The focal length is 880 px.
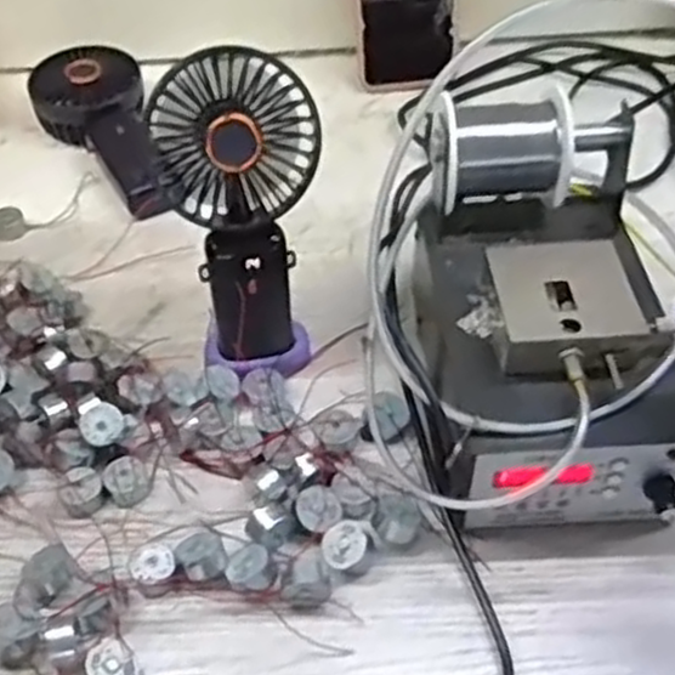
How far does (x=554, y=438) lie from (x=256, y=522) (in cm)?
14.9

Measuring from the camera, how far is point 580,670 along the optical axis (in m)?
0.403

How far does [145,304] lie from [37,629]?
229 millimetres

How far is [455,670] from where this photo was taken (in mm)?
403

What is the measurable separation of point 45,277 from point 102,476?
0.171 meters

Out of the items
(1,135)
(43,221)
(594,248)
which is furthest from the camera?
(1,135)

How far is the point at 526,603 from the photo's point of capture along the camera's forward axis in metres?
0.424

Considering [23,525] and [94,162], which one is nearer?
[23,525]

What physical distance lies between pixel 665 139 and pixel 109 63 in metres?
0.423

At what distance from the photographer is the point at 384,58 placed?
38.00 inches

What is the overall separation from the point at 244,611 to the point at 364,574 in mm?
62

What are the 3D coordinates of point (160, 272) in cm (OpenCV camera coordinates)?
(-11.7, -4.3, 57.9)

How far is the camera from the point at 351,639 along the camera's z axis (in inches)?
16.17

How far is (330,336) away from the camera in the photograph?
1.809 feet

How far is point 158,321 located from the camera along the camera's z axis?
0.552 metres

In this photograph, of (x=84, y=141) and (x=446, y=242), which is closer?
(x=446, y=242)

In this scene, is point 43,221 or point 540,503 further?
point 43,221

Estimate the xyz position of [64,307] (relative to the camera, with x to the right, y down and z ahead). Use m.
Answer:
(-0.174, -0.019, 0.552)

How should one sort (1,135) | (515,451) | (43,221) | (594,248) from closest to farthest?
(515,451) → (594,248) → (43,221) → (1,135)

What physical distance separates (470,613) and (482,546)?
38mm

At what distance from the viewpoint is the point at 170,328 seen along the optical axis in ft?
1.796

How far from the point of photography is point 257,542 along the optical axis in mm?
430

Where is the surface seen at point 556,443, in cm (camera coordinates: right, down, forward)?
(9.8, 4.8, 40.4)
